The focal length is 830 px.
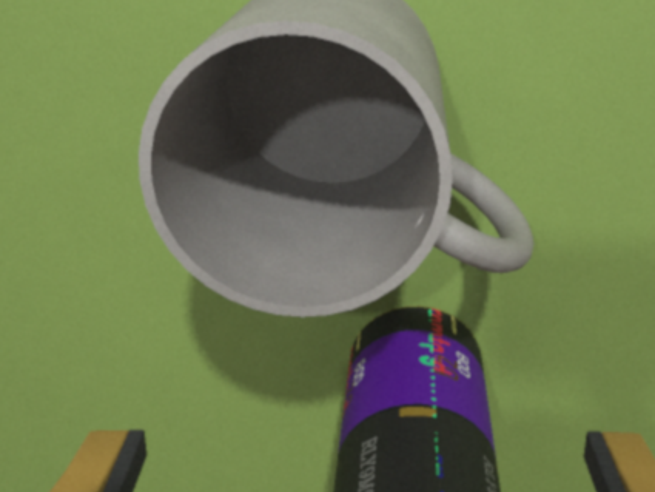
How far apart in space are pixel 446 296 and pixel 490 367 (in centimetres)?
3.8

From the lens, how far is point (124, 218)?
12.65 inches

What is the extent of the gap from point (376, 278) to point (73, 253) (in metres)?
0.157

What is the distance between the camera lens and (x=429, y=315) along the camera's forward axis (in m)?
0.315

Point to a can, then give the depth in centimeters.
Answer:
(416, 460), 24.0 centimeters

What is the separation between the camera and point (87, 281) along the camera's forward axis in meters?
0.335

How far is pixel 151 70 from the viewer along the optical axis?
0.968 ft

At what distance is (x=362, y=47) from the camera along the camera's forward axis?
0.190m

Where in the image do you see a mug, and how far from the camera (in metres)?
(315, 153), 0.298 metres

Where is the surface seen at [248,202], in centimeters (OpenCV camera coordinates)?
(-2.5, -1.4, 26.6)

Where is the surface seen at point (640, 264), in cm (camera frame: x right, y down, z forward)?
(11.9, 0.7, 30.9)

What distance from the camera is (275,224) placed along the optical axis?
26.3 centimetres

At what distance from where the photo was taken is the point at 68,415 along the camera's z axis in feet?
1.195

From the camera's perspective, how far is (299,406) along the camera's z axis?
13.84 inches
